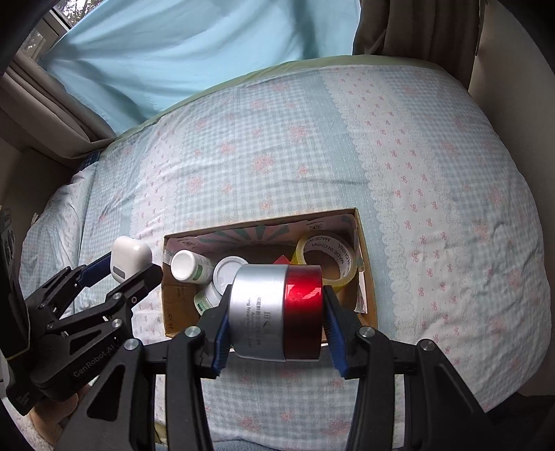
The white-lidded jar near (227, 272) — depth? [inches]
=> 13 in
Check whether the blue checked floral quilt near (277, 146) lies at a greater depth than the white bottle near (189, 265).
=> yep
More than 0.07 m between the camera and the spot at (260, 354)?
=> yep
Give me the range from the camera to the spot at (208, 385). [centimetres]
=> 33 cm
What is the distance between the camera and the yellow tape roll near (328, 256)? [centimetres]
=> 35 cm
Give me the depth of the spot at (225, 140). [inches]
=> 19 in
